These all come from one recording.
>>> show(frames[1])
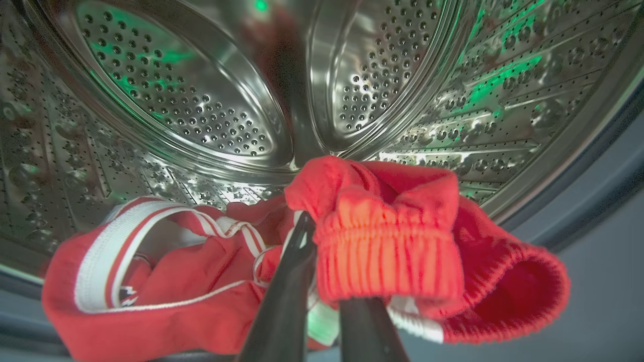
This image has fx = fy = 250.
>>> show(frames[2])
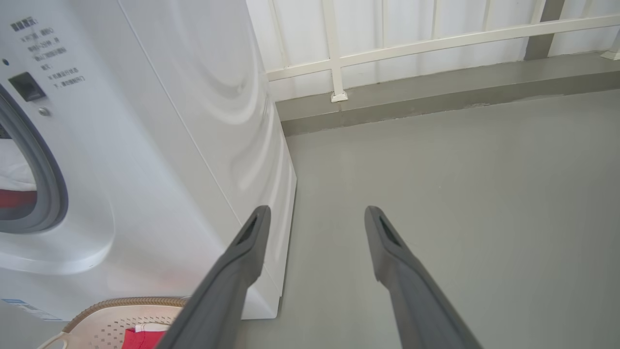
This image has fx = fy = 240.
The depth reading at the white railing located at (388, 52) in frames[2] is 100.8 centimeters.
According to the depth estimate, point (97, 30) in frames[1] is 29.0 centimeters from the camera.
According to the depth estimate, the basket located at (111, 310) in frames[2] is 42.5 centimeters from the camera.
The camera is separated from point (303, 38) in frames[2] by 104.3 centimeters.
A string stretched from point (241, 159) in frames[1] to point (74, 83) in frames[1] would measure 23.7 centimeters.
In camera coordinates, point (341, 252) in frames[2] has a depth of 57.9 centimeters.
